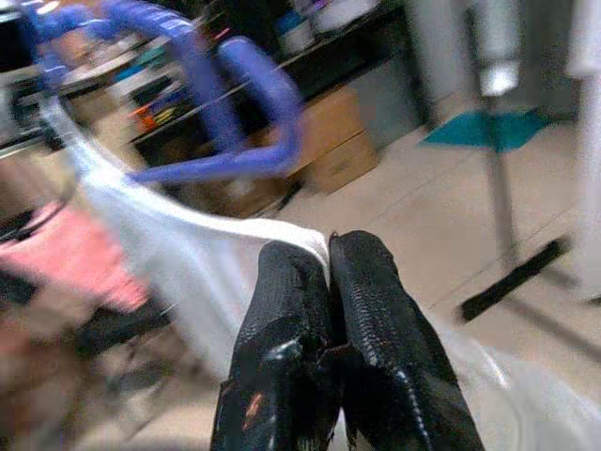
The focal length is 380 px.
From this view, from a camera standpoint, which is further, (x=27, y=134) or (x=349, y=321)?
(x=27, y=134)

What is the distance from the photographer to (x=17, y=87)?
304 mm

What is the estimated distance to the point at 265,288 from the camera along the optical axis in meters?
0.07

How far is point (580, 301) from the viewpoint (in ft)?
2.98

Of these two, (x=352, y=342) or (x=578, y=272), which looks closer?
(x=352, y=342)

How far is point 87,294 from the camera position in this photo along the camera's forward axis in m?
0.98

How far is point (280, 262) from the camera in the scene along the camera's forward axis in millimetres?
77

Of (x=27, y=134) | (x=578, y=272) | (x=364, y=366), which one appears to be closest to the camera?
(x=364, y=366)

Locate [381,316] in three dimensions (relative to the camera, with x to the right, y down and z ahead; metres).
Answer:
(0.014, 0.016, 0.064)

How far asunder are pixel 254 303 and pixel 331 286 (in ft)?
0.06

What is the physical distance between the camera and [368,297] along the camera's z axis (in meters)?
0.07

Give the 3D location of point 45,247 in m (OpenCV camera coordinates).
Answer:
(-0.636, 0.065, 0.948)

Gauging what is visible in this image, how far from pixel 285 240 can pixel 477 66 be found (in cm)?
84.2

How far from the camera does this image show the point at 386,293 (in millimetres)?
68

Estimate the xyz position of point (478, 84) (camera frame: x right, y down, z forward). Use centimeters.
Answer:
(38.2, -29.3, 80.0)

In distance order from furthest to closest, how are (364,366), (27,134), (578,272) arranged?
(578,272) > (27,134) > (364,366)

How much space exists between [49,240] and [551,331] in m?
1.25

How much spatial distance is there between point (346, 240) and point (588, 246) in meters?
0.94

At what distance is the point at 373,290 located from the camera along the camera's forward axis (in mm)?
68

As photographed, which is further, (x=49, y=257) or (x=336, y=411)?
(x=49, y=257)

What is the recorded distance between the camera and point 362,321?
6.5 centimetres

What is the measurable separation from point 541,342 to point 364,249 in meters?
1.00
